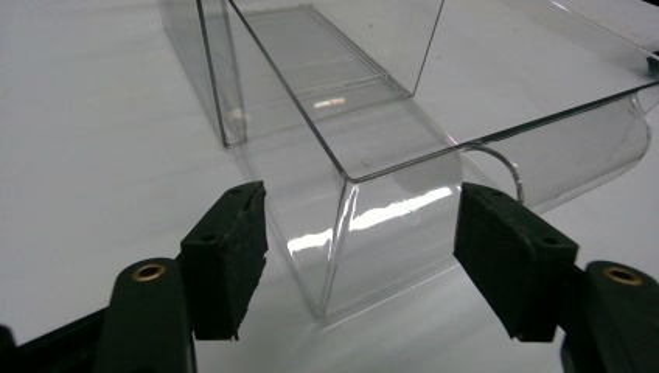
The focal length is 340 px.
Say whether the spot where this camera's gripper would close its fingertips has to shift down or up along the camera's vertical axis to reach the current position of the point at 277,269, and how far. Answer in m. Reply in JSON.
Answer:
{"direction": "down", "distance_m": 0.036}

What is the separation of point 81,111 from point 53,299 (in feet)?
0.475

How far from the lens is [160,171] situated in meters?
0.212

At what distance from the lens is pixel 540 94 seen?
0.322 metres

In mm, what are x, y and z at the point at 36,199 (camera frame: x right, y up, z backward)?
(-167, -7, -191)

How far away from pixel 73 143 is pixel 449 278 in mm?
250

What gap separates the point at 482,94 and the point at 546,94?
0.069 metres

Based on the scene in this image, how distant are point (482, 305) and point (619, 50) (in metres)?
0.418

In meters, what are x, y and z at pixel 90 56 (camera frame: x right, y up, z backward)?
(-0.206, 0.112, -0.288)

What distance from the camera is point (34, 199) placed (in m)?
0.191

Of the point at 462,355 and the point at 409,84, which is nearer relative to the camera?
the point at 462,355

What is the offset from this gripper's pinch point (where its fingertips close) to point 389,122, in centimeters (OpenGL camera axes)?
(3.8, 5.9, -15.6)

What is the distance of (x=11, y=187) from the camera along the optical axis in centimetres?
19.4

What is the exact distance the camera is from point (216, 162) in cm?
22.2

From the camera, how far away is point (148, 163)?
0.708 feet

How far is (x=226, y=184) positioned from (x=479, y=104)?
0.228 metres

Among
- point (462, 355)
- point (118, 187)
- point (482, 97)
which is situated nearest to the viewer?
point (462, 355)

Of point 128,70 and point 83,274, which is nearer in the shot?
point 83,274

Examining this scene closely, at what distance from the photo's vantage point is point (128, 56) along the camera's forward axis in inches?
11.51

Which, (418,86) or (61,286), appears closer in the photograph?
(61,286)

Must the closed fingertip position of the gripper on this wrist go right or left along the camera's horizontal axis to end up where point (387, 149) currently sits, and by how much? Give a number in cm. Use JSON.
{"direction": "right", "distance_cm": 3.3}

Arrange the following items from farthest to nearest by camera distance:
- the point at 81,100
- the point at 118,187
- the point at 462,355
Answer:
the point at 81,100 > the point at 118,187 > the point at 462,355

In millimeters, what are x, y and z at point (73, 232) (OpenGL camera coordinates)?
(-138, -25, -181)

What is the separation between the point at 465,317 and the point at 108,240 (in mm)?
192

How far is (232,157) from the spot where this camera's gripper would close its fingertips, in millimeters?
138

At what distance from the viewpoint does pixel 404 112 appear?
280 millimetres

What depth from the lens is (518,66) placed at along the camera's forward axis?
35.0cm
